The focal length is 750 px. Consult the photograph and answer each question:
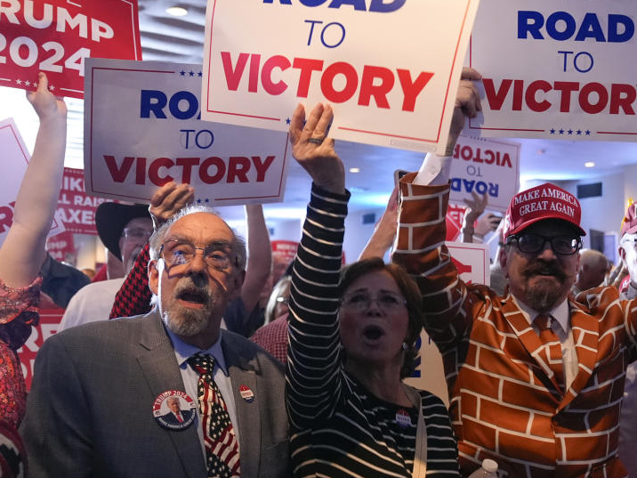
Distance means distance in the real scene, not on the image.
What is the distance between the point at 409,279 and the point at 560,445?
2.02 ft

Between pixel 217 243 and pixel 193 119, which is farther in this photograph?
pixel 193 119

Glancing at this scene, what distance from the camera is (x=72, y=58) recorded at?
278 cm

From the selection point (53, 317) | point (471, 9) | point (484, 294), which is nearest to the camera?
point (471, 9)

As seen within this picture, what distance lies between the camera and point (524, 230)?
7.38 feet

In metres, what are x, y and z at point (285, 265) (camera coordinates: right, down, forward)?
(-0.30, 0.24, 6.95)

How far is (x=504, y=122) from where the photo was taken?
96.4 inches

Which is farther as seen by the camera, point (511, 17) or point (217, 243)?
point (511, 17)

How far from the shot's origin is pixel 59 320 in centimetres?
366

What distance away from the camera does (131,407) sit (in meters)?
1.75

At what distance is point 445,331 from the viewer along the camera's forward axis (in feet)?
7.18

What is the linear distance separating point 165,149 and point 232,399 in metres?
1.07

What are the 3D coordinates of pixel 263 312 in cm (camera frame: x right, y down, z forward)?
(-39, 53, 545)

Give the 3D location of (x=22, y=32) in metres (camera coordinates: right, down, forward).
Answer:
(-1.02, -0.71, 2.70)

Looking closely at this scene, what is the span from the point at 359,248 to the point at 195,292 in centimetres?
2295

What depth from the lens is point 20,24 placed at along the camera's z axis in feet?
8.89

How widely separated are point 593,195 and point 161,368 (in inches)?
706

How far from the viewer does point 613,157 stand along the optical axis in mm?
15646

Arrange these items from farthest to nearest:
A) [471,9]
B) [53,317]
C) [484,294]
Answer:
[53,317] → [484,294] → [471,9]

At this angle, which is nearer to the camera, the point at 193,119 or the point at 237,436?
the point at 237,436

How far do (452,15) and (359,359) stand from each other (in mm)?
936

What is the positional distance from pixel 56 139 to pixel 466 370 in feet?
4.80

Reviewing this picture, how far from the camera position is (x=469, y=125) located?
2392 millimetres
